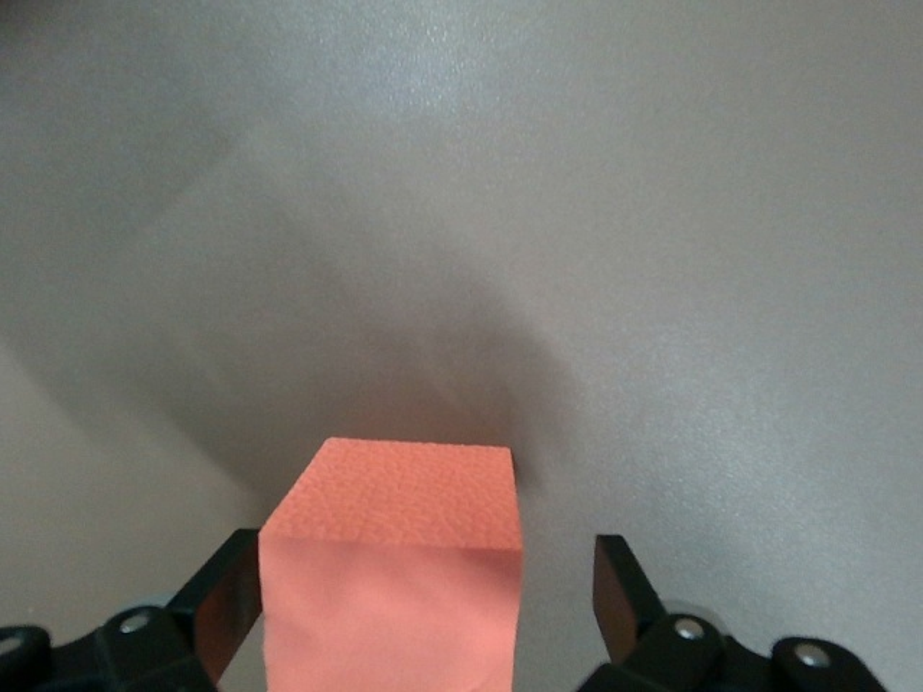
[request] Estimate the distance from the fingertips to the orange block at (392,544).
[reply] 43 mm
